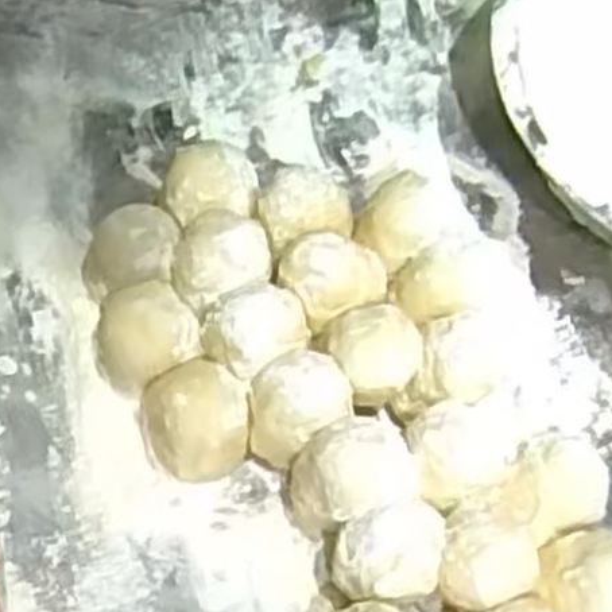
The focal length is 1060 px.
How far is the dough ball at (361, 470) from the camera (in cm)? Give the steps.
Endpoints: (285, 504), (409, 450)
Physical size ≈ 6.9 cm
Size in pixels = sqrt((409 - 285)^2 + (504 - 450)^2) = 135 px
Distance from the camera = focal length * physical size / size in pixels = 1060 * 6.9 / 135 = 54.2 cm
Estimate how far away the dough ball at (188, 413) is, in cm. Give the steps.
Endpoints: (194, 358), (194, 484)
Physical size ≈ 6.6 cm
Size in pixels = 484 - 358 = 126 px
Distance from the camera = focal length * physical size / size in pixels = 1060 * 6.6 / 126 = 55.5 cm
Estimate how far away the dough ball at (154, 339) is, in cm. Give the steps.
Endpoints: (100, 371), (192, 310)
Physical size ≈ 6.0 cm
Size in pixels = sqrt((192 - 100)^2 + (371 - 310)^2) = 110 px
Distance from the camera = focal length * physical size / size in pixels = 1060 * 6.0 / 110 = 57.8 cm
